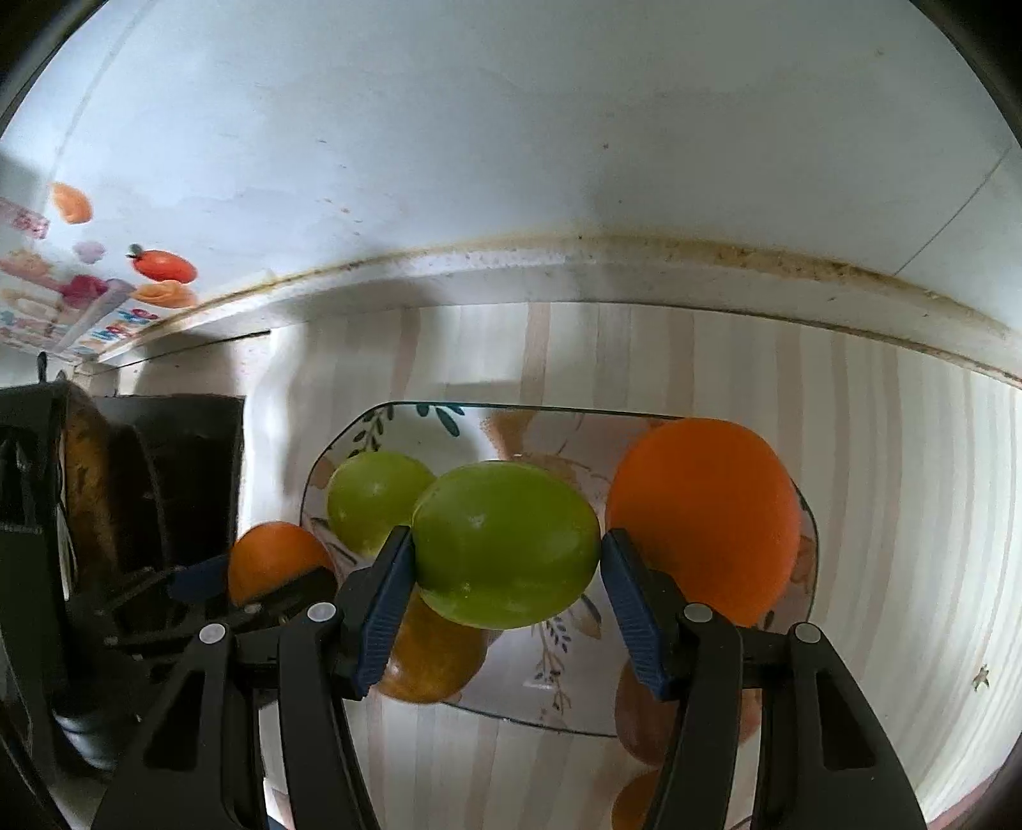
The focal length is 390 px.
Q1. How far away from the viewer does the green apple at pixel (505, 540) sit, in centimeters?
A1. Roughly 9.6 centimeters.

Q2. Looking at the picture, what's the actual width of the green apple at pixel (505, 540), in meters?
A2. 0.051 meters or so.

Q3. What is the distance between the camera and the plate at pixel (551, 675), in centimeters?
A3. Approximately 17.5 centimeters.

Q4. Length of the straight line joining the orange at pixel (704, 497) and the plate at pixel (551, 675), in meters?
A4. Roughly 0.130 meters in a straight line.

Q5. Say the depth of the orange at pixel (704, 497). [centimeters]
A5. About 10.8 centimeters.

